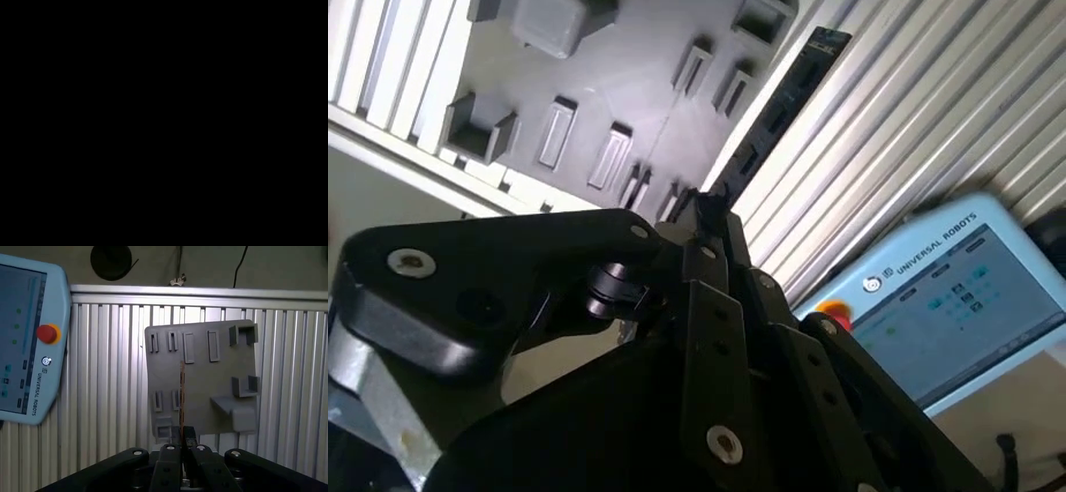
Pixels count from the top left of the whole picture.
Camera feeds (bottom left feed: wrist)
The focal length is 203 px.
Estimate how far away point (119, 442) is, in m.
0.402
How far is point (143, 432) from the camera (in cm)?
40.1
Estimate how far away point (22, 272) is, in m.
0.357
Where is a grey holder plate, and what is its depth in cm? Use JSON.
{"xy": [204, 384], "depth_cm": 38.8}
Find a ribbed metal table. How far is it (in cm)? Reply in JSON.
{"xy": [107, 374], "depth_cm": 39.7}
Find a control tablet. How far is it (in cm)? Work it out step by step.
Location: (20, 348)
Opposite edges: (35, 261), (35, 424)
Span in the image = 424 - 261 = 163 px
Real span: about 29.3 cm
Depth = focal length * real span / span in the image = 203 * 29.3 / 163 = 36.5 cm
